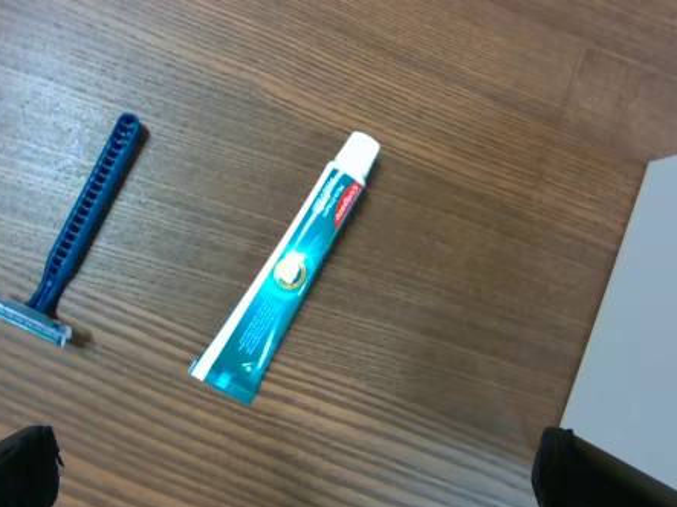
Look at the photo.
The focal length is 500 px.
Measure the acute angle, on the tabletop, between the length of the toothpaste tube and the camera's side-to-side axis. 58°.
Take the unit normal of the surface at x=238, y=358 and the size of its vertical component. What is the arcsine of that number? 76°.
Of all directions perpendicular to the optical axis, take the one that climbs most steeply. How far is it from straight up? 78°.
